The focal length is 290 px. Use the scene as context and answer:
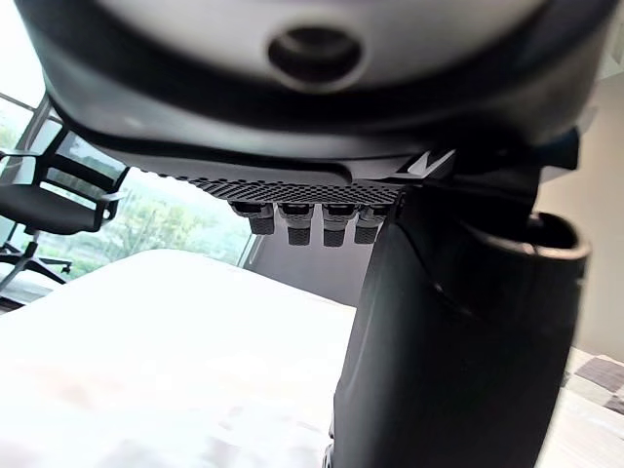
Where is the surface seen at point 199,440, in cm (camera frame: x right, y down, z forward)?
(-9.4, 14.2, 21.8)

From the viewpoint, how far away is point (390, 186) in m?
0.069

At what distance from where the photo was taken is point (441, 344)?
0.164 ft

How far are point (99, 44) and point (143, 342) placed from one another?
0.347 m

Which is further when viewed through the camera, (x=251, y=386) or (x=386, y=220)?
(x=251, y=386)

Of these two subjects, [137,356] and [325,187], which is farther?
[137,356]

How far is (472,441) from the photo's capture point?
0.158 feet

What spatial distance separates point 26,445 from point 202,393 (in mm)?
132

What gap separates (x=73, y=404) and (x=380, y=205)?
0.249m

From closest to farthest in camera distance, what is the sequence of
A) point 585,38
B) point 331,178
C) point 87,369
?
point 585,38, point 331,178, point 87,369

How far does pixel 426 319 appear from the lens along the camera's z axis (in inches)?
2.03

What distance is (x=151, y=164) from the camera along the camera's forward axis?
0.061 m

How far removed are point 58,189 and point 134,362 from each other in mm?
2115

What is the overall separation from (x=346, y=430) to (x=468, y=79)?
0.245ft

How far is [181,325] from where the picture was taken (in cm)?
39.4

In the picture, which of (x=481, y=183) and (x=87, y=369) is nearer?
(x=481, y=183)

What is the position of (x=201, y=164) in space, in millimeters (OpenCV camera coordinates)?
(-26, -18, 60)

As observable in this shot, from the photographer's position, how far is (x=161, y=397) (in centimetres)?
24.6

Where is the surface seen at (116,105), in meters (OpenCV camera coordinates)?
(-0.034, -0.024, 0.047)

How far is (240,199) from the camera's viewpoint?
9.2cm

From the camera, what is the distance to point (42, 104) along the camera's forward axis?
1.587 metres

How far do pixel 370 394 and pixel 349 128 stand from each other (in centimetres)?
5.2

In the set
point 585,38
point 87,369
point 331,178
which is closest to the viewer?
point 585,38
